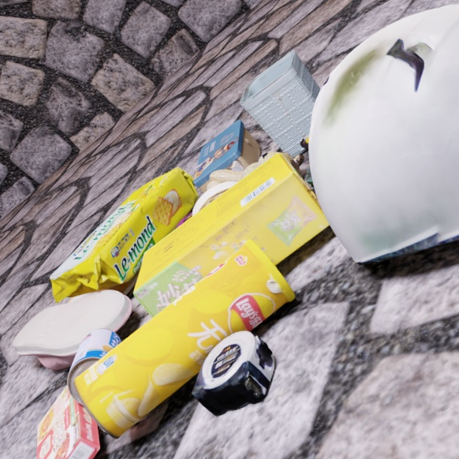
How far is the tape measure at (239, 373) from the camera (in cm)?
62.4
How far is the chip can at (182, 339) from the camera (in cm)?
68.0
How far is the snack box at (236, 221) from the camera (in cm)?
79.9
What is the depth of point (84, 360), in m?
0.78
